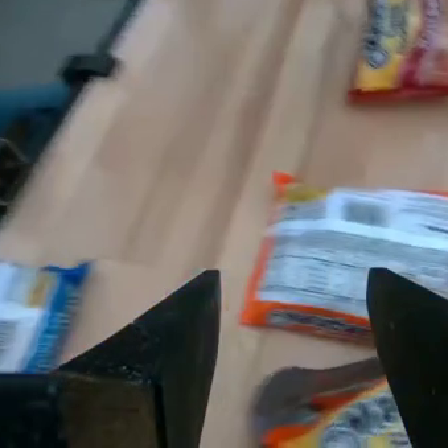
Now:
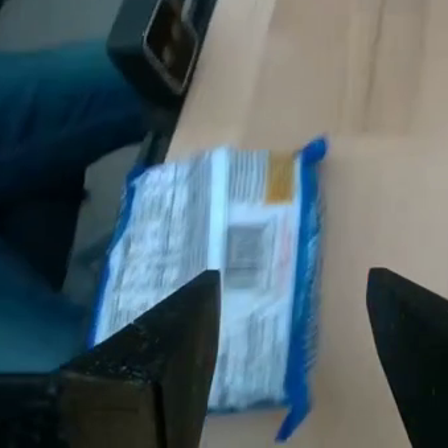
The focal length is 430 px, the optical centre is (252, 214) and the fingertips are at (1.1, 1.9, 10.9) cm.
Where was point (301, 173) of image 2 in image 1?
[58, 289]
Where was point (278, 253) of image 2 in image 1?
[23, 342]
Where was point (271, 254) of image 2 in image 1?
[18, 342]
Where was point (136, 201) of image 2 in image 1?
out of view
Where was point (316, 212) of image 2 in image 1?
[62, 316]
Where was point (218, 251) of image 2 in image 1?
out of view
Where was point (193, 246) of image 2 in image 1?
out of view
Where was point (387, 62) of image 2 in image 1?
[153, 212]
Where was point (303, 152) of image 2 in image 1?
[63, 275]
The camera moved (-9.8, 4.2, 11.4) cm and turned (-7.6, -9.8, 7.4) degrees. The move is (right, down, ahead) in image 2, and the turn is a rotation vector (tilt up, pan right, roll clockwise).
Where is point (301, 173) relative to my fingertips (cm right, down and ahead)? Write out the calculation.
In image 1: (58, 289)
Lens distortion: small
Corrected for the turn = (58, 289) rotated by (7.6, 9.8, -7.4) degrees = (150, 247)
Disparity in x = 150 - 301 = -151 px
Pixels from centre = 150 - 252 = -102 px
Depth = (focal length * move right - pixels from centre * move ahead) / disparity = (430 * (-9.8) - (-102) * 11.4) / (-151) = (-4214 - (-1162.8)) / (-151) = -3051.2 / (-151) = 20.2 cm
Right of the camera = (x - centre x) * depth / focal length = (301 - 252) * 20.2 / 430 = 2.3 cm
Down from the camera = (y - centre y) * depth / focal length = (173 - 214) * 20.2 / 430 = -1.9 cm
Offset = (right, down, depth) - fingertips = (2.3, -1.9, 20.2) - (1.1, 1.9, 10.9) = (1.2, -3.8, 9.3) cm
Would the fingertips close on that exact spot? no
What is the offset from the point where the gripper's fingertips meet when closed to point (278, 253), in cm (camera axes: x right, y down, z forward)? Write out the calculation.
In image 1: (23, 342)
Lens distortion: small
Corrected for the turn = (23, 342) rotated by (7.6, 9.8, -7.4) degrees = (128, 296)
Disparity in x = 128 - 278 = -150 px
Pixels from centre = 128 - 252 = -124 px
Depth = (focal length * move right - pixels from centre * move ahead) / disparity = (430 * (-9.8) - (-124) * 11.4) / (-150) = (-4214 - (-1413.6)) / (-150) = -2800.4 / (-150) = 18.7 cm
Right of the camera = (x - centre x) * depth / focal length = (278 - 252) * 18.7 / 430 = 1.1 cm
Down from the camera = (y - centre y) * depth / focal length = (253 - 214) * 18.7 / 430 = 1.7 cm
Offset = (right, down, depth) - fingertips = (1.1, 1.7, 18.7) - (1.1, 1.9, 10.9) = (0.0, -0.2, 7.8) cm
Would the fingertips close on that exact spot? no
